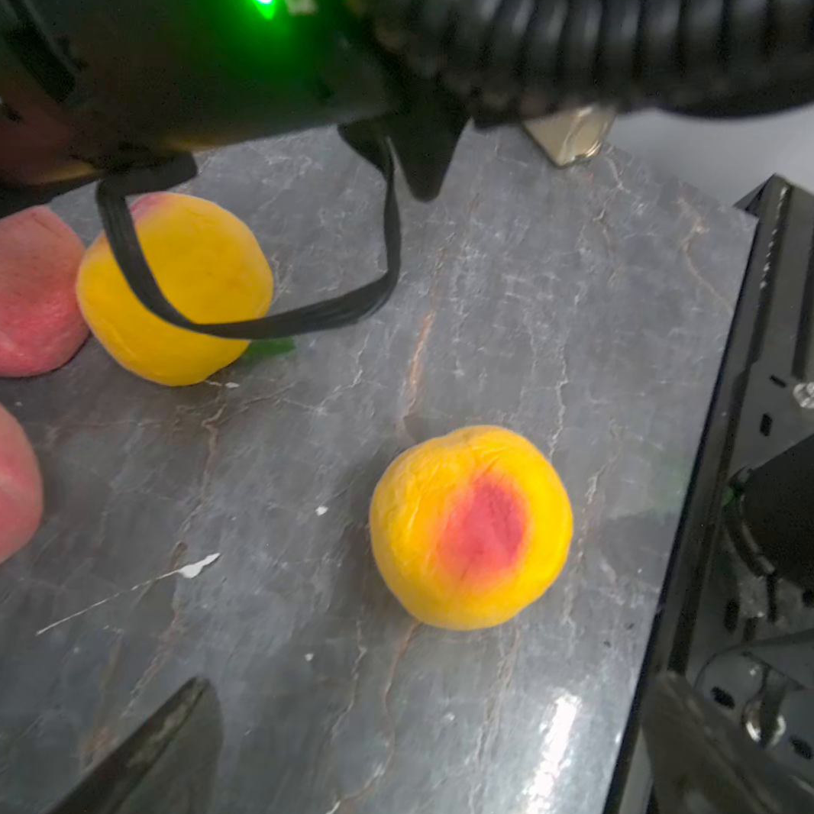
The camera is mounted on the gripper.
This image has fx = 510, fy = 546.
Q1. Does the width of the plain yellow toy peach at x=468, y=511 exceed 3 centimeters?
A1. yes

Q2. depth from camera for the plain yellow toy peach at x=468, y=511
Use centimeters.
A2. ~17.3 centimeters

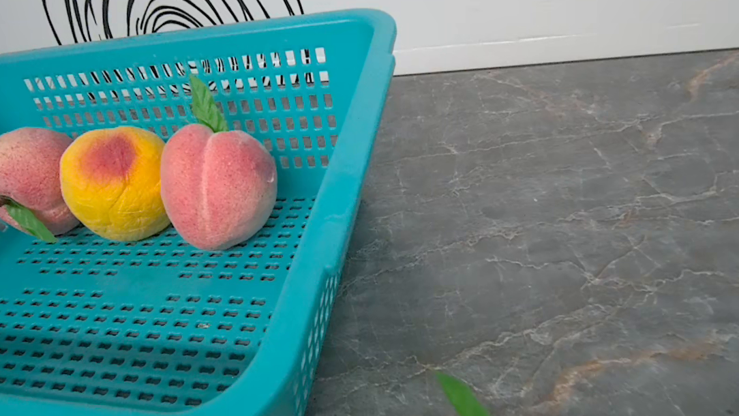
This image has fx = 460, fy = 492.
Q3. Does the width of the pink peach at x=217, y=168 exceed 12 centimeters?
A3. no

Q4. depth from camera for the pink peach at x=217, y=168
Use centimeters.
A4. ~27.3 centimeters

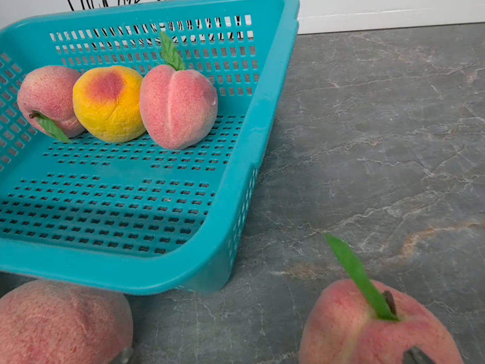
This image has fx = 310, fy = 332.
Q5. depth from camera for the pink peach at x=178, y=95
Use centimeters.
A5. ~27.4 centimeters

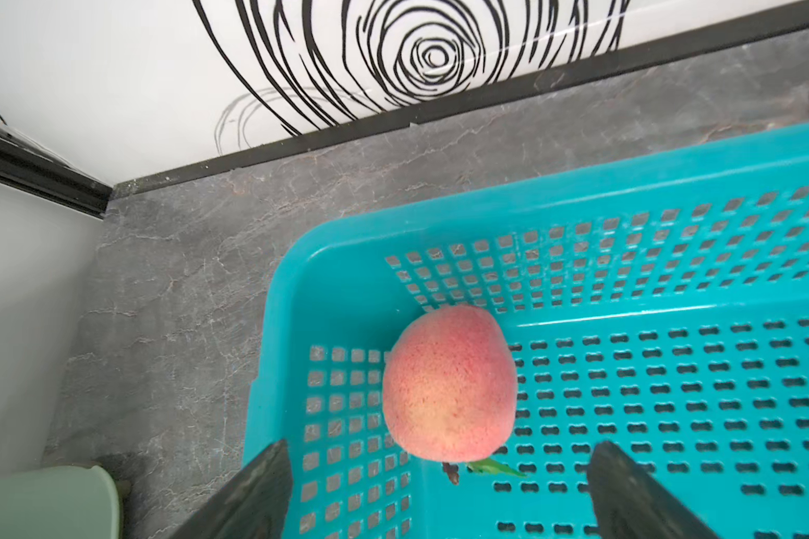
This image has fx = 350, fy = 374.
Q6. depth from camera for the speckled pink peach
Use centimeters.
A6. ~15.3 centimeters

